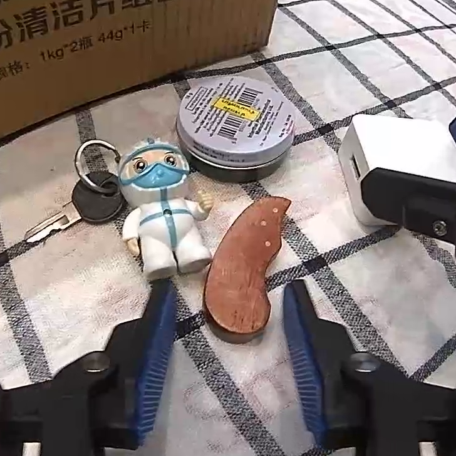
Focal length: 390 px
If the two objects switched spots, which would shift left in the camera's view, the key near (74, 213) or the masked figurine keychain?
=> the masked figurine keychain
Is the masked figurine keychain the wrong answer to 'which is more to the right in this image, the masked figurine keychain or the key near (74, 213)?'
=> no
